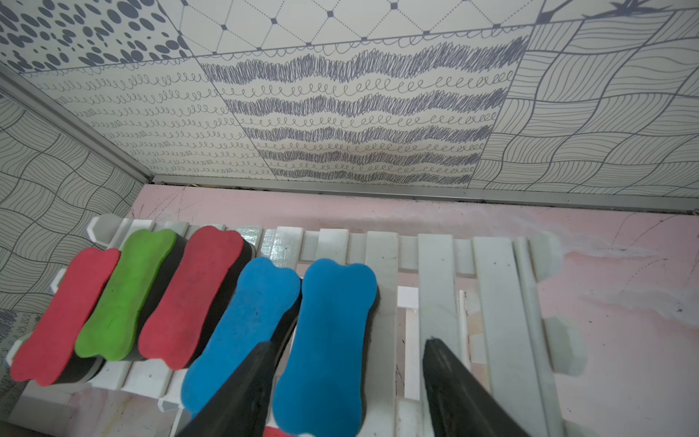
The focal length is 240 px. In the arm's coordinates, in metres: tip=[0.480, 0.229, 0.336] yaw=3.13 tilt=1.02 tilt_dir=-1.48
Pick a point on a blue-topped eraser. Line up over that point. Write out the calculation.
Blue-topped eraser: pixel (343, 296)
Spot straight below the gripper: (351, 355)
Offset right in the picture ≈ -0.003 m
Offset up in the picture ≈ 0.023 m
Picture right, in the arm's axes = (cos(yaw), sin(yaw)) = (cos(3.13), sin(3.13)) = (-1.000, 0.012)
Picture up, in the arm's axes = (-sin(yaw), cos(yaw)) = (-0.012, -1.000)
Move = offset right × picture right + offset up × picture up = -0.003 × (-1.000, 0.012) + 0.023 × (-0.012, -1.000) = (0.003, -0.023) m
New position = tip + move = (0.480, 0.229) + (0.003, -0.023) = (0.483, 0.206) m
Length of the move = √(0.003² + (-0.023)²) = 0.023 m
Already lined up (within 0.02 m)? 0.023 ≥ 0.02, so no
